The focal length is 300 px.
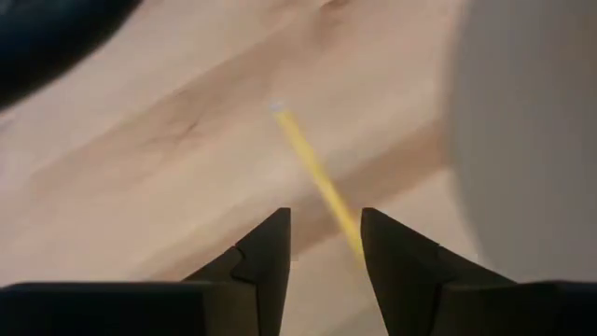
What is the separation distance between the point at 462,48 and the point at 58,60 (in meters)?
0.246

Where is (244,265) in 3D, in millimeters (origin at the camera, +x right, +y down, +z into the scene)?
(-12, 20, 64)

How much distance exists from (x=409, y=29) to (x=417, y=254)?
0.132 metres

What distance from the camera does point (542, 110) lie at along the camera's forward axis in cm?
14.4

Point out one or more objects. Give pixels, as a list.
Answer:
- wooden table (149, 168)
- yellow stick (317, 182)

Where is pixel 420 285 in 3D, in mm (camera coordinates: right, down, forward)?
(26, 25, 66)

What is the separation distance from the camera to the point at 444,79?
150 millimetres

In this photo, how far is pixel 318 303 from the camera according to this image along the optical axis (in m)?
0.152

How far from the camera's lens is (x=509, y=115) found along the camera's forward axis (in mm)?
144

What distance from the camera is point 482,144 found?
144 mm

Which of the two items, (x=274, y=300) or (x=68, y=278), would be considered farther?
(x=68, y=278)

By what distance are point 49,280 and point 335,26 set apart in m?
0.224

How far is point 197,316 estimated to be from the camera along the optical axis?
36 millimetres

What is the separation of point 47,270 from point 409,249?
214mm

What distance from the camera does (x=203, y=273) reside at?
6.2cm

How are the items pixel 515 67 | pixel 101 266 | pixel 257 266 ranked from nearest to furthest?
pixel 257 266 → pixel 515 67 → pixel 101 266

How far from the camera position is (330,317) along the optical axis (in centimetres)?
15.0

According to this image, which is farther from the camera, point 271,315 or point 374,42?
point 374,42
